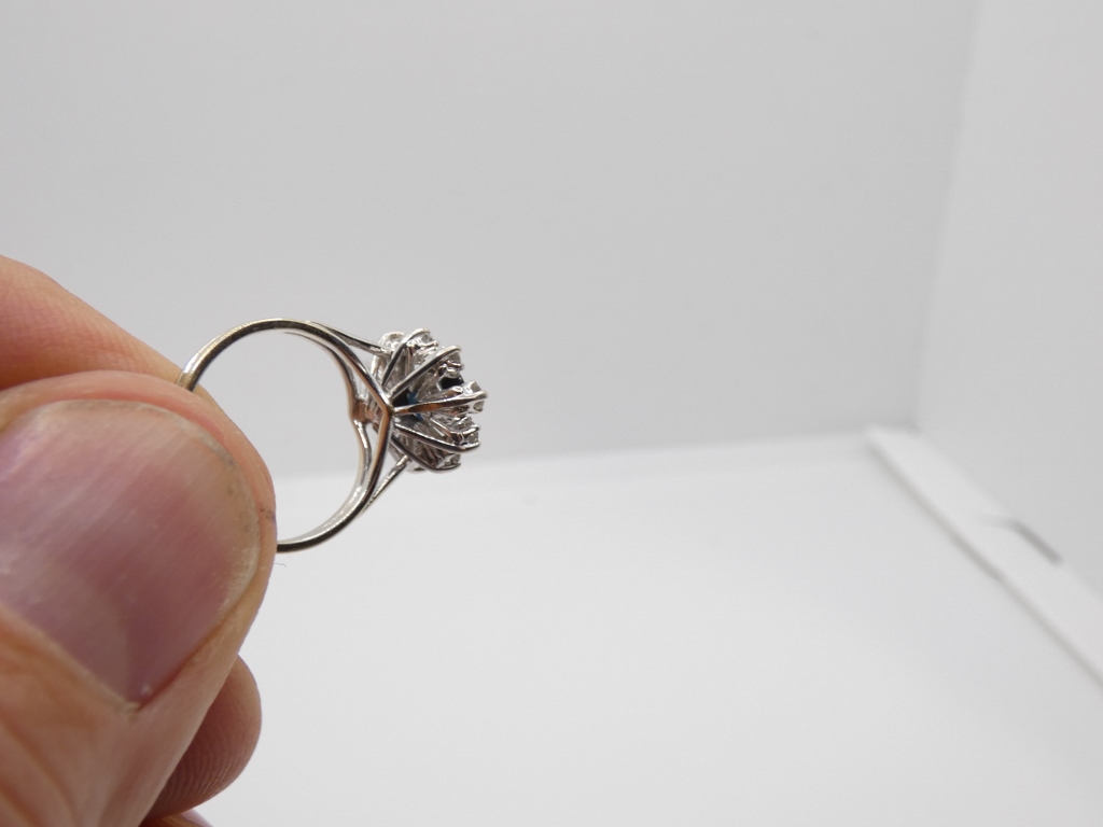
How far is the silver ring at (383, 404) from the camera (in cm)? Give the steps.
Edge pixels: (278, 541), (479, 428)
Physical span ≈ 1.9 cm
Span in pixels = √((479 - 278)² + (541 - 428)²) = 231 px
Focal length ≈ 890 px
Depth = focal length · physical span / span in pixels = 890 · 1.9 / 231 = 7.3 cm
